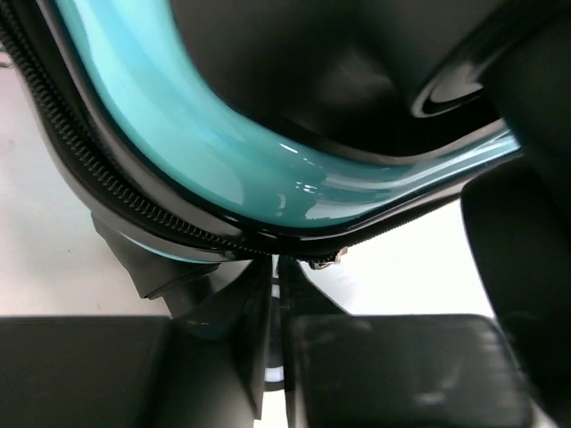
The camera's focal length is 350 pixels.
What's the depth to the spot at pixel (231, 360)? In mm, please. Around 55 mm
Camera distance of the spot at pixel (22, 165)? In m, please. Around 0.186 m
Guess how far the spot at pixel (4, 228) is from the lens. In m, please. Around 0.173 m
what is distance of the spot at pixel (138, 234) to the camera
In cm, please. Around 10.9 cm
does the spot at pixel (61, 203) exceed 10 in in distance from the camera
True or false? False
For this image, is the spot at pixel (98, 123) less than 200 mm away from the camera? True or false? True
